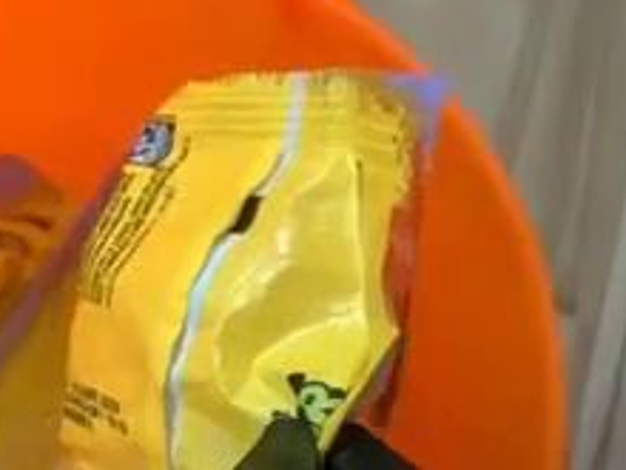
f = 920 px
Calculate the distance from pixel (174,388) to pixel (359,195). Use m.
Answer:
Approximately 0.034m.
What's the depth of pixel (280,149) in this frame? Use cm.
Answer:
Approximately 12.7cm.
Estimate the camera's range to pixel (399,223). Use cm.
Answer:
Approximately 12.1cm.
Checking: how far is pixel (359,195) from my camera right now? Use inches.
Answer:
Approximately 4.7in.
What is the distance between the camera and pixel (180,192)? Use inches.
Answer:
Approximately 5.3in.
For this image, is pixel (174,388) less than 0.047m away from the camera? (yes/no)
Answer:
No.
